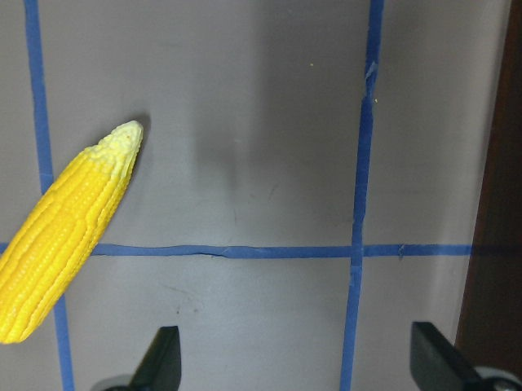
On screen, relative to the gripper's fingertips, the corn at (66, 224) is higher.
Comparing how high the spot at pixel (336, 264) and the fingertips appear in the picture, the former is higher.
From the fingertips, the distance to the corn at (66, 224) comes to 19 cm.
